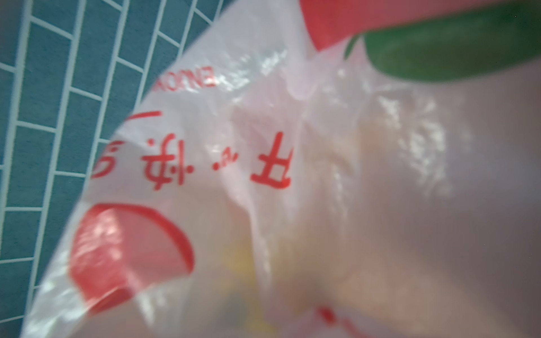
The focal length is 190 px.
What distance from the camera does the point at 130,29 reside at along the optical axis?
28.9 centimetres

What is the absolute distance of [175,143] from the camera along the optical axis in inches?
4.74

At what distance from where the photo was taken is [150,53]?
12.42 inches

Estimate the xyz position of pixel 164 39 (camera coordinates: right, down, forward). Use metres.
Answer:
(-0.186, -0.216, 0.319)

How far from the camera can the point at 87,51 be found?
10.63 inches

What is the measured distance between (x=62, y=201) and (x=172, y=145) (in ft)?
1.168

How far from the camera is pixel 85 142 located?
307 millimetres

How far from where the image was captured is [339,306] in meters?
0.091

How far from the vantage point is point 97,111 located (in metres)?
0.302

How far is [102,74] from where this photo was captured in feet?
0.947

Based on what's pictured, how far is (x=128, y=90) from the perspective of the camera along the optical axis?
0.315 meters

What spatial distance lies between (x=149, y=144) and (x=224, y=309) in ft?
0.336

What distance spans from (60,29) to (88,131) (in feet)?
0.414

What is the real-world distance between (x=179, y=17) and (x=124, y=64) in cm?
11.8

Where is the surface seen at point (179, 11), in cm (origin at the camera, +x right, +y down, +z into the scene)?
(-16.0, -25.9, 31.8)

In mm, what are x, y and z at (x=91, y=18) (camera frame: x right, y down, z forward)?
(-251, -203, 261)

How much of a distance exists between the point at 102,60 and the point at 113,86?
0.112ft
